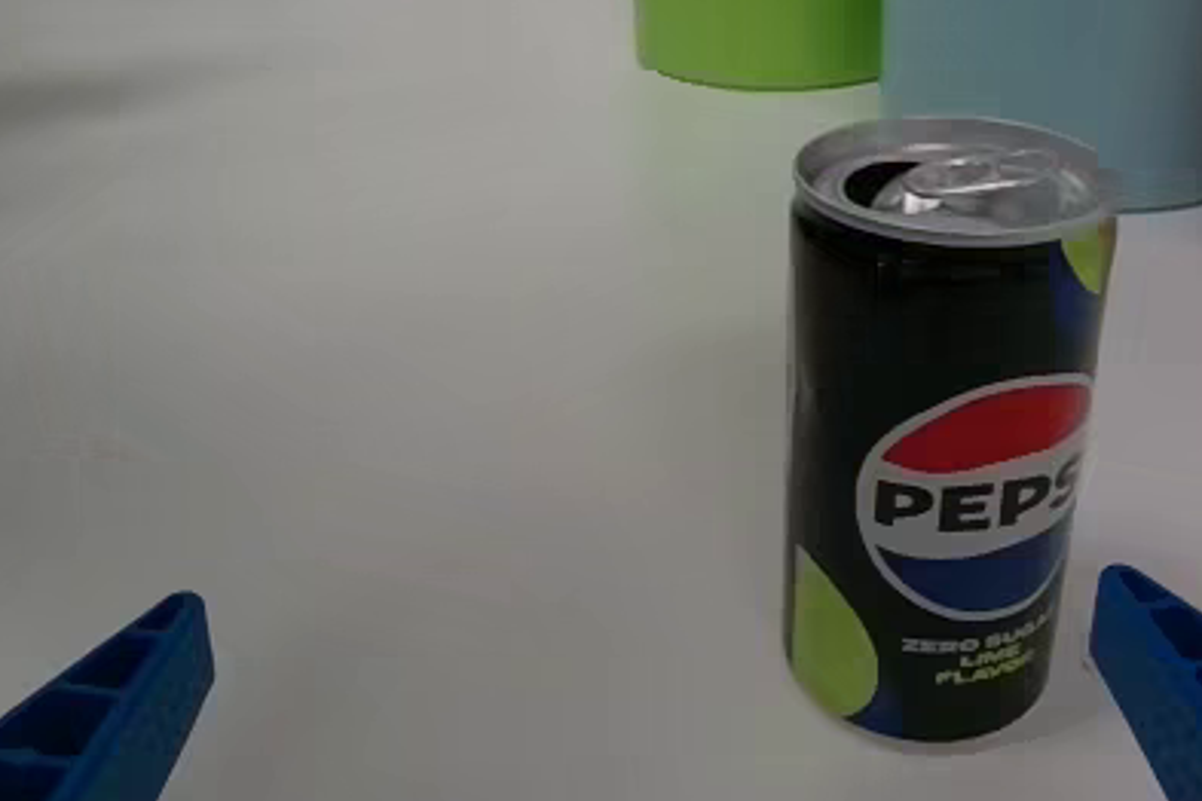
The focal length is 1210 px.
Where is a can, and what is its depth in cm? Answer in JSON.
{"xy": [946, 322], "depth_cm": 17.8}
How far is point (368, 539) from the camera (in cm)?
28.0
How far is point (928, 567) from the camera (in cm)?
19.8
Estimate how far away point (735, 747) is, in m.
0.221
